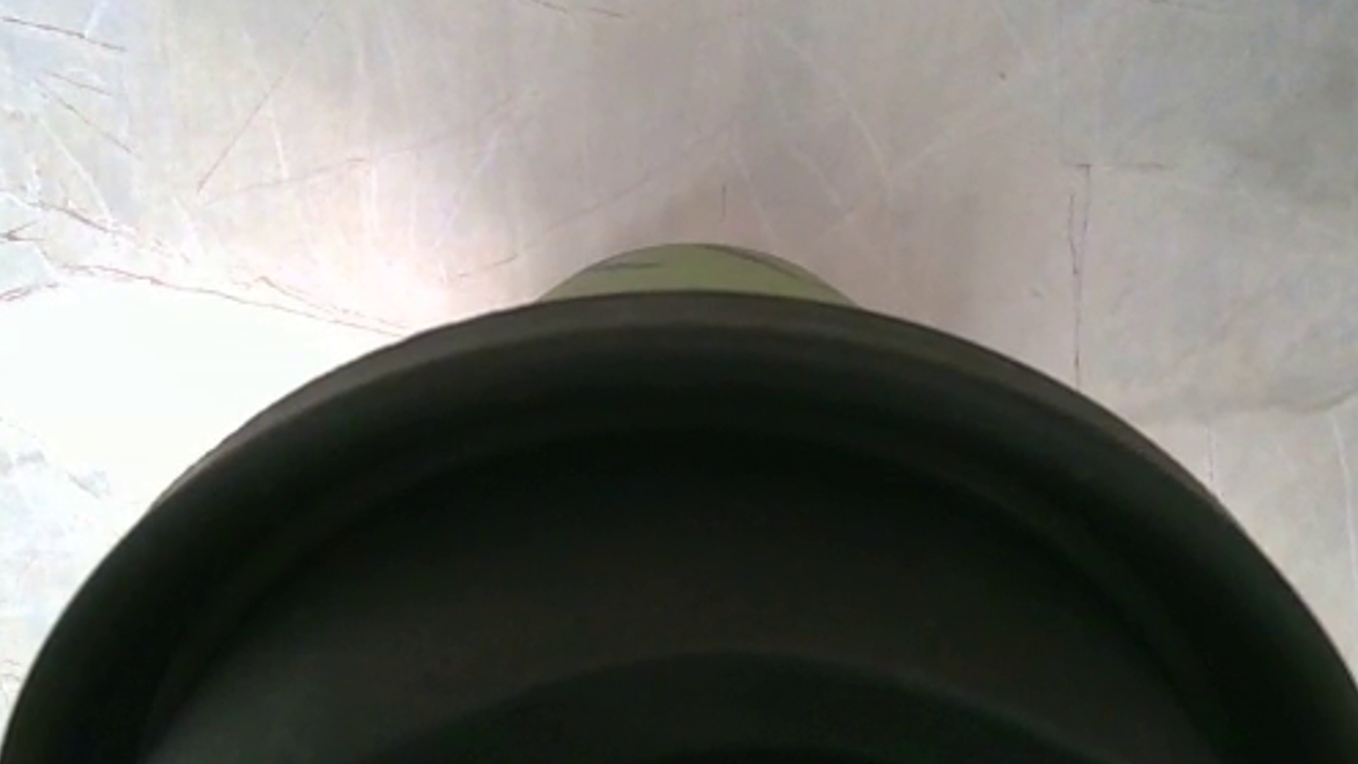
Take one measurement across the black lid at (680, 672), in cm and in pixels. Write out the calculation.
True size ≈ 8.1 cm
Edge pixels: (31, 672), (1348, 672)
Apparent size = 1348 - 31 = 1317 px
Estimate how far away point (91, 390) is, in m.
0.171
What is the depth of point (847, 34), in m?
0.149
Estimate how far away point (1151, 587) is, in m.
0.067
